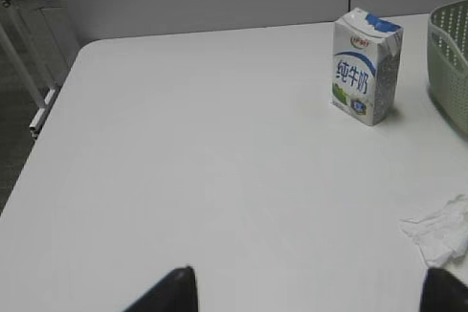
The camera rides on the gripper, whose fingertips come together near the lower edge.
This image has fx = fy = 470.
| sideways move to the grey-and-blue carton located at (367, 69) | 2.6 inches to the right |
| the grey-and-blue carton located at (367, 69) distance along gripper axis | 14.7 inches |
